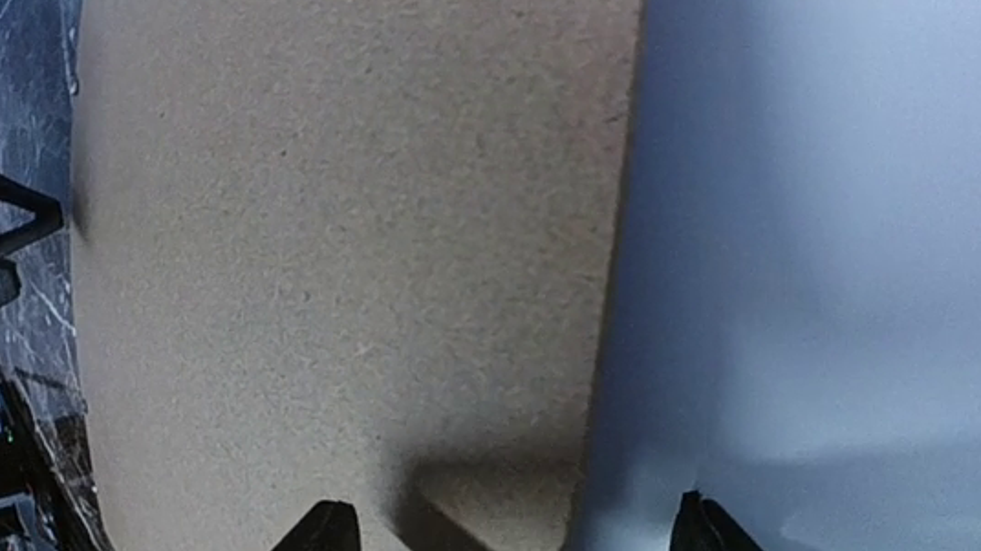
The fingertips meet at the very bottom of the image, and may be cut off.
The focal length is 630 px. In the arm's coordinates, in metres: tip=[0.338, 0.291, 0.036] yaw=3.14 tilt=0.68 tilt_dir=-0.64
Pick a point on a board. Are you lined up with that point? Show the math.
Board: pixel (350, 180)
Where the gripper would land, going straight down: (580, 481)
Error right in the picture ≈ -0.042 m
Error up in the picture ≈ 0.057 m
Picture right, in the arm's axes = (cos(yaw), sin(yaw)) = (cos(3.14), sin(3.14)) = (-1.000, 0.002)
Picture up, in the arm's axes = (-sin(yaw), cos(yaw)) = (-0.002, -1.000)
Move = error right × picture right + error up × picture up = -0.042 × (-1.000, 0.002) + 0.057 × (-0.002, -1.000) = (0.042, -0.057) m
Goal = tip + move = (0.338, 0.291) + (0.042, -0.057) = (0.380, 0.234) m
Distance to move = √(0.042² + (-0.057)²) = 0.071 m
Lined up (within 0.02 m)? 0.071 ≥ 0.02, so no
